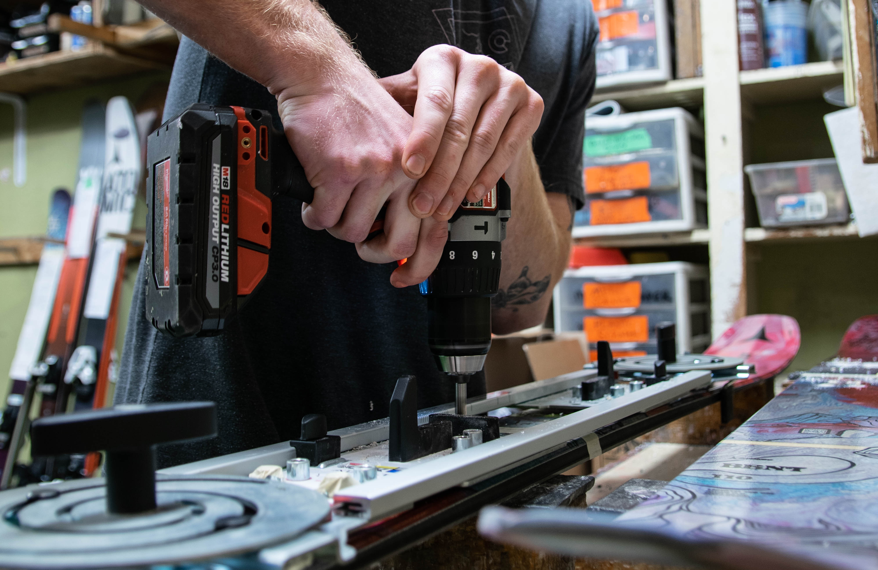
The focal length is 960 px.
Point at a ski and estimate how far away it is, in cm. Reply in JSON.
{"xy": [73, 275], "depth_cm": 284.6}
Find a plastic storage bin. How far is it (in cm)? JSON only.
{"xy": [636, 304], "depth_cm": 240.6}
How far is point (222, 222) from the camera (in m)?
1.161
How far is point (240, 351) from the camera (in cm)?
139.6
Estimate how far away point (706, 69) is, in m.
2.340
